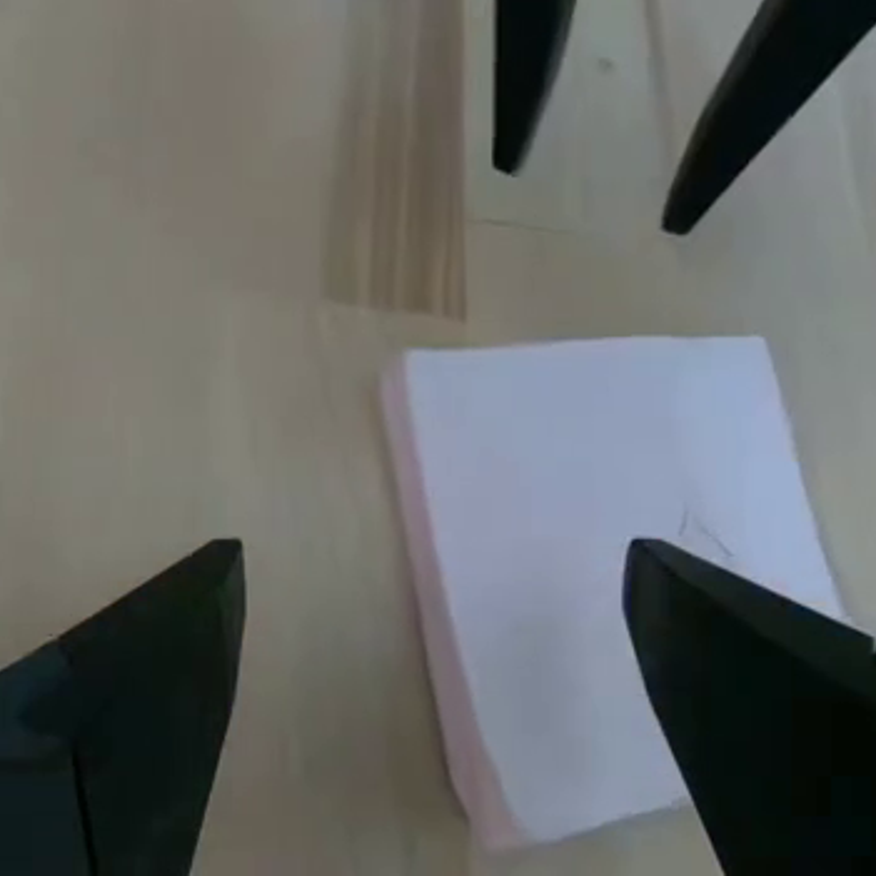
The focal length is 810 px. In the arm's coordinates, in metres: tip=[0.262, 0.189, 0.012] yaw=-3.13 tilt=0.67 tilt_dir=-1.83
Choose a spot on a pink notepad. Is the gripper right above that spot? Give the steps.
Pink notepad: pixel (577, 447)
Going straight down, the gripper lands at: (385, 587)
Offset right in the image ≈ 0.032 m
Offset up in the image ≈ 0.024 m
Image right, in the arm's axes = (cos(yaw), sin(yaw)) = (cos(-3.13), sin(-3.13)) = (-1.000, -0.012)
Image up, in the arm's axes = (-sin(yaw), cos(yaw)) = (0.012, -1.000)
Move = offset right · image right + offset up · image up = 0.032 · (-1.000, -0.012) + 0.024 · (0.012, -1.000) = (-0.032, -0.024) m
Target = tip + move = (0.262, 0.189) + (-0.032, -0.024) = (0.230, 0.165) m
Length of the move = √((-0.032)² + (-0.024)²) = 0.040 m
Lined up (within 0.02 m)? 0.040 ≥ 0.02, so no
